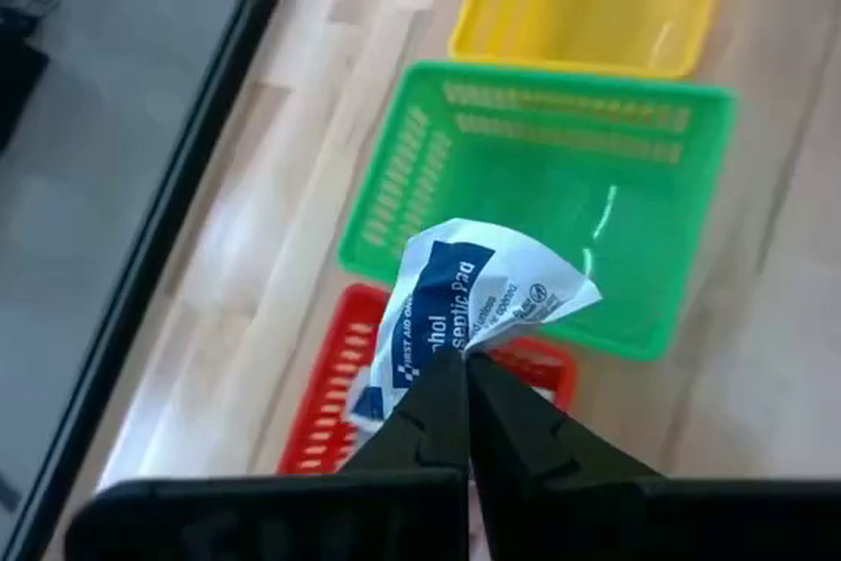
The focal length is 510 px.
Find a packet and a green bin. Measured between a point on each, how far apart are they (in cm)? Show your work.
Packet: at (488, 285), depth ~ 10.7 cm
Green bin: at (564, 156), depth ~ 26.9 cm
Gap across the image ~ 9.2 cm
Depth gap = 26.9 - 10.7 = 16.2 cm
Total distance = sqrt(gap across the image**2 + depth gap**2) = sqrt(9.2**2 + 16.2**2) = 18.6 cm
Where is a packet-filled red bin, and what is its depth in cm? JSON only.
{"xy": [321, 435], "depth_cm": 24.6}
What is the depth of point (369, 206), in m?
0.25
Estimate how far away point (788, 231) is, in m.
0.23
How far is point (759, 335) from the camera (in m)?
0.22
